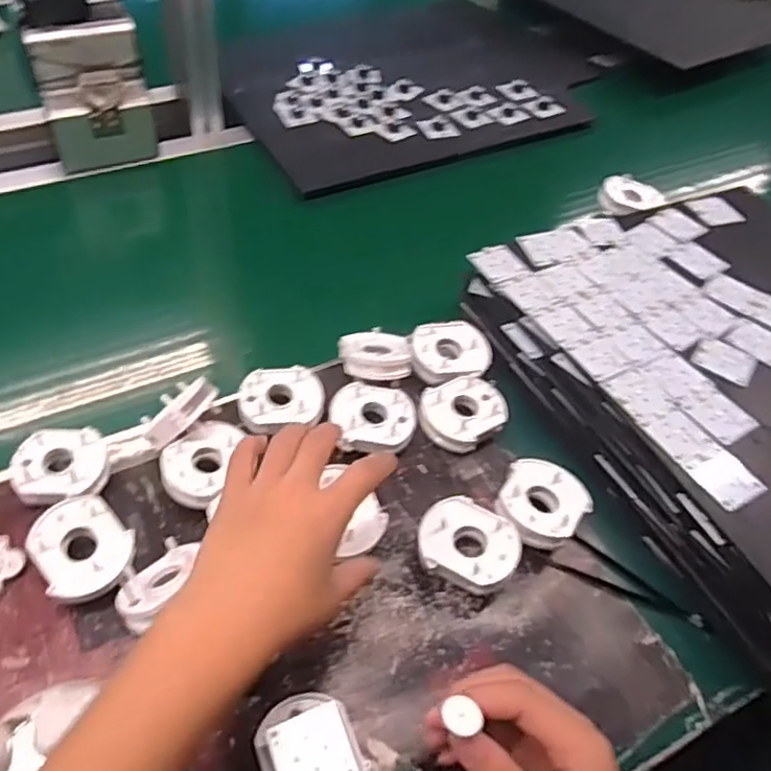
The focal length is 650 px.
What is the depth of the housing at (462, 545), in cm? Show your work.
Edge pixels: (420, 520), (517, 568)
Real span ≈ 8.2 cm
Span in the image = √((517 - 420)² + (568 - 520)²) = 108 px
Distance = focal length × real span / span in the image = 650 × 8.2 / 108 = 49.4 cm
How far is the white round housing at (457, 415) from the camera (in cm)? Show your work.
Edge pixels: (418, 415), (508, 415)
Real span ≈ 8.0 cm
Span in the image = 508 - 418 = 90 px
Distance = focal length × real span / span in the image = 650 × 8.0 / 90 = 57.8 cm
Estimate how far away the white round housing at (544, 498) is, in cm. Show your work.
Edge pixels: (507, 475), (576, 530)
Real span ≈ 7.1 cm
Span in the image = √((576 - 507)² + (530 - 475)²) = 88 px
Distance = focal length × real span / span in the image = 650 × 7.1 / 88 = 52.4 cm
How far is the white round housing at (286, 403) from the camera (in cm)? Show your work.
Edge pixels: (236, 400), (325, 400)
Real span ≈ 7.7 cm
Span in the image = 325 - 236 = 89 px
Distance = focal length × real span / span in the image = 650 × 7.7 / 89 = 56.2 cm
